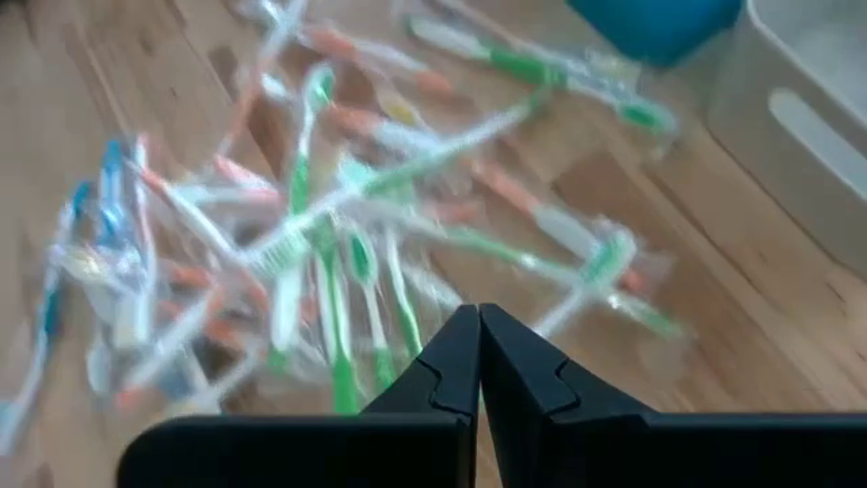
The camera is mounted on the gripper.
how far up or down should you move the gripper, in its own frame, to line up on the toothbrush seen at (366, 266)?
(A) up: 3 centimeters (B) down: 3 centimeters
B
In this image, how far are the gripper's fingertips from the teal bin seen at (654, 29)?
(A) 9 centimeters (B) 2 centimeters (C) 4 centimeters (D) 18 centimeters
D
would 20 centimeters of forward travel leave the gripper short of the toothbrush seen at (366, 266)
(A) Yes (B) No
B
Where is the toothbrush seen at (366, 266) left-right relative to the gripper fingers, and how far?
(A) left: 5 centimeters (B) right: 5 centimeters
A
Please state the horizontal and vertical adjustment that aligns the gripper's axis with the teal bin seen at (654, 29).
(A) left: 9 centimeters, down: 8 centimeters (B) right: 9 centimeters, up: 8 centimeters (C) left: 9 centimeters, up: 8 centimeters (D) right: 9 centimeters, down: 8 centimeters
B
